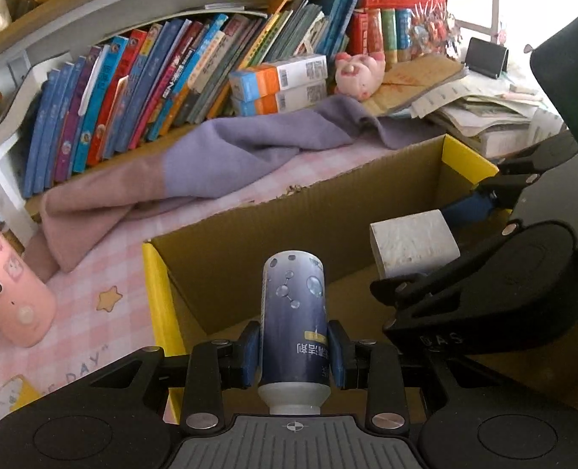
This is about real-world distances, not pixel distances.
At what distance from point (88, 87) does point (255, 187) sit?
0.308 meters

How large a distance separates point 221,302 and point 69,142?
0.404 meters

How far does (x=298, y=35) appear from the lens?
1.450 feet

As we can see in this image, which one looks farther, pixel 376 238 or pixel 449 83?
pixel 449 83

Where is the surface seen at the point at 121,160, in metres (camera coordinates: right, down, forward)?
(-0.269, -0.121, 0.450)

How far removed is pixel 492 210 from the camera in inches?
6.34

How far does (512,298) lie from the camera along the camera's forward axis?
74 mm

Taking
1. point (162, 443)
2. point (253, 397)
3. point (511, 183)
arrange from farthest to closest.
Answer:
point (253, 397) → point (511, 183) → point (162, 443)

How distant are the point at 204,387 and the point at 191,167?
333mm

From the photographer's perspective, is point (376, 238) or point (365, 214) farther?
point (365, 214)

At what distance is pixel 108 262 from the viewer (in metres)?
0.338

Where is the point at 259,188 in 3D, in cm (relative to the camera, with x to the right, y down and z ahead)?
(-3.7, -5.7, 39.6)

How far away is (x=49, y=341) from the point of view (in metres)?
0.264

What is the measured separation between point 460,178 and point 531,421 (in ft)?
0.684

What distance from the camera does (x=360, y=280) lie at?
0.270m

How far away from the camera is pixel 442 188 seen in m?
0.241

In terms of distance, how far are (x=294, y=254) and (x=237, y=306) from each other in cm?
11.2

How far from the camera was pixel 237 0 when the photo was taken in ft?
1.642

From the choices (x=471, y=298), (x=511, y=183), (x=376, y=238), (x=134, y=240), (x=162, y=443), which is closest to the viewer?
(x=162, y=443)

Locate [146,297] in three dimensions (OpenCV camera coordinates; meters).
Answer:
(-0.145, 0.062, 0.294)

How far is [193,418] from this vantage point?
5.9cm

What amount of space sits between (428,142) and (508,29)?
546mm

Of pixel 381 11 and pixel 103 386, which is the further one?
pixel 381 11
